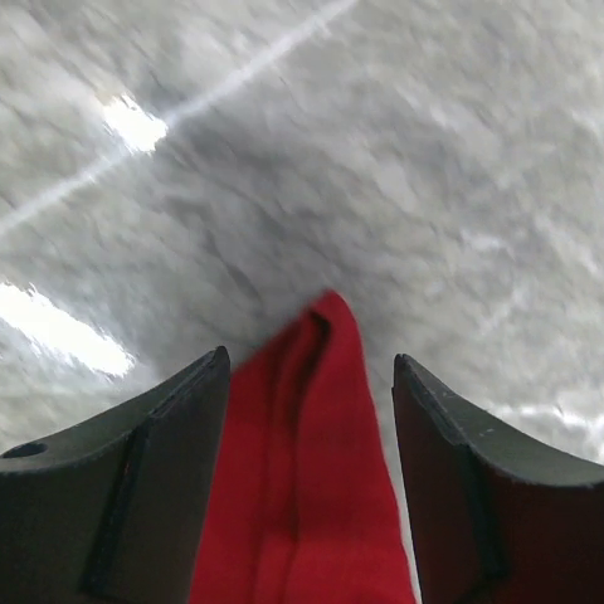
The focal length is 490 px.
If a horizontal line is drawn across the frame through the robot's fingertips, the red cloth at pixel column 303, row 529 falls below it.
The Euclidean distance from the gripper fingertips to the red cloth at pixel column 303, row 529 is 0.082 m.
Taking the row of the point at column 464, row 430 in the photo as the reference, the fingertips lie above it.
